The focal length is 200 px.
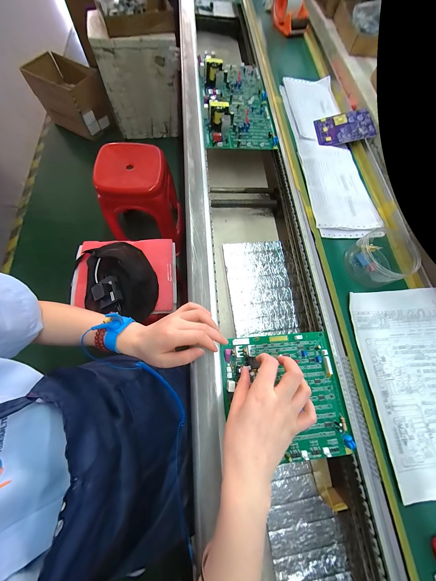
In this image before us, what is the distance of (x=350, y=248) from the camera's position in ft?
1.301

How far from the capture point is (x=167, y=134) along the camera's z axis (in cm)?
145.5

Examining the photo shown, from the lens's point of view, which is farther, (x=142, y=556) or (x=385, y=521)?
(x=142, y=556)

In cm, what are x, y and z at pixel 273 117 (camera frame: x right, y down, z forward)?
(14.6, -45.6, 51.8)

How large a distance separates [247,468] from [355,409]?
0.211 meters

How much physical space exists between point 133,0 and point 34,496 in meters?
1.874

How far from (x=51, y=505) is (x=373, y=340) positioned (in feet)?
1.510

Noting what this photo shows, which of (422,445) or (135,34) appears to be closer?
(422,445)

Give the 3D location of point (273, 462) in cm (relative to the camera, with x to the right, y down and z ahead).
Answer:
(5.6, 17.3, 19.7)

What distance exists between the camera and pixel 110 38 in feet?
3.274

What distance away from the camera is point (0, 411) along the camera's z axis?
6.45 inches

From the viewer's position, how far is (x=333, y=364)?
13.02 inches

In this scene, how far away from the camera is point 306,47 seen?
65.9 cm

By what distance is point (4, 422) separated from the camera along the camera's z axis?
0.172 meters

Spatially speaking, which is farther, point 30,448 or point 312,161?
point 312,161

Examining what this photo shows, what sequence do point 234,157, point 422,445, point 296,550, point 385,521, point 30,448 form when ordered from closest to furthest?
point 30,448 < point 385,521 < point 422,445 < point 296,550 < point 234,157

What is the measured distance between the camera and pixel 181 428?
40.3cm

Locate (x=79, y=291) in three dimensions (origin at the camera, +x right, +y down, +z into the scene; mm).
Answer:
(-441, 4, 624)

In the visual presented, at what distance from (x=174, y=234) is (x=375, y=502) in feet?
3.589

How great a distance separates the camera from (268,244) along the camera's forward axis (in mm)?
505

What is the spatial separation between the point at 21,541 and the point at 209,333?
0.236 meters

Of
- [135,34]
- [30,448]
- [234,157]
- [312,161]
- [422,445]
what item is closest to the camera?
[30,448]

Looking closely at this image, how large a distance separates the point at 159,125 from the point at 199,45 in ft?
2.372
